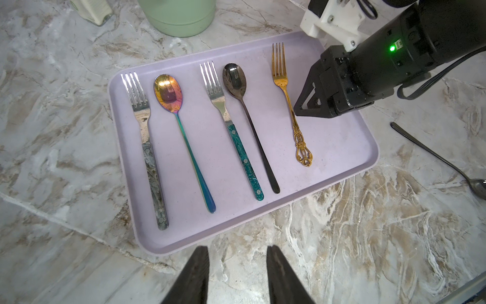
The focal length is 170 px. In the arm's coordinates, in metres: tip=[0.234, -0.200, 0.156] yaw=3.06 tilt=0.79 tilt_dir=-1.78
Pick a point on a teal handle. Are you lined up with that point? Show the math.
Teal handle: pixel (245, 162)
Where the gripper would land if lowered straight down: (228, 230)
Error right in the image ≈ 0.024 m
Error up in the image ≈ 0.087 m
Image right, in the arm's axes = (cos(yaw), sin(yaw)) = (cos(3.06), sin(3.06)) = (-0.997, 0.082)
Image up, in the arm's axes = (-sin(yaw), cos(yaw)) = (-0.082, -0.997)
Move = error right × image right + error up × image up = 0.024 × (-0.997, 0.082) + 0.087 × (-0.082, -0.997) = (-0.031, -0.085) m
Target = tip + move = (0.234, -0.200) + (-0.031, -0.085) = (0.203, -0.285) m
Distance to move = √((-0.031)² + (-0.085)²) = 0.090 m
Lined up (within 0.02 m)? 0.090 ≥ 0.02, so no
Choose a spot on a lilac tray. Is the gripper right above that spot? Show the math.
Lilac tray: pixel (341, 144)
Where the gripper would land if lowered straight down: (228, 230)
Error right in the image ≈ 0.187 m
Error up in the image ≈ 0.123 m
Image right, in the arm's axes = (cos(yaw), sin(yaw)) = (cos(3.06), sin(3.06)) = (-0.997, 0.082)
Image up, in the arm's axes = (-sin(yaw), cos(yaw)) = (-0.082, -0.997)
Move = error right × image right + error up × image up = 0.187 × (-0.997, 0.082) + 0.123 × (-0.082, -0.997) = (-0.197, -0.107) m
Target = tip + move = (0.234, -0.200) + (-0.197, -0.107) = (0.037, -0.307) m
Distance to move = √((-0.197)² + (-0.107)²) = 0.224 m
Lined up (within 0.02 m)? 0.224 ≥ 0.02, so no
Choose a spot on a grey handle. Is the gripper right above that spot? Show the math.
Grey handle: pixel (159, 206)
Where the gripper would land if lowered straight down: (228, 230)
Error right in the image ≈ -0.091 m
Error up in the image ≈ 0.029 m
Image right, in the arm's axes = (cos(yaw), sin(yaw)) = (cos(3.06), sin(3.06)) = (-0.997, 0.082)
Image up, in the arm's axes = (-sin(yaw), cos(yaw)) = (-0.082, -0.997)
Move = error right × image right + error up × image up = -0.091 × (-0.997, 0.082) + 0.029 × (-0.082, -0.997) = (0.088, -0.036) m
Target = tip + move = (0.234, -0.200) + (0.088, -0.036) = (0.322, -0.236) m
Distance to move = √(0.088² + (-0.036)²) = 0.095 m
Lined up (within 0.02 m)? 0.095 ≥ 0.02, so no
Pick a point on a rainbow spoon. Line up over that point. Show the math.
Rainbow spoon: pixel (167, 90)
Where the gripper would land if lowered straight down: (228, 230)
Error right in the image ≈ -0.094 m
Error up in the image ≈ 0.186 m
Image right, in the arm's axes = (cos(yaw), sin(yaw)) = (cos(3.06), sin(3.06)) = (-0.997, 0.082)
Image up, in the arm's axes = (-sin(yaw), cos(yaw)) = (-0.082, -0.997)
Move = error right × image right + error up × image up = -0.094 × (-0.997, 0.082) + 0.186 × (-0.082, -0.997) = (0.078, -0.193) m
Target = tip + move = (0.234, -0.200) + (0.078, -0.193) = (0.312, -0.393) m
Distance to move = √(0.078² + (-0.193)²) = 0.208 m
Lined up before moving (within 0.02 m)? 0.208 ≥ 0.02, so no
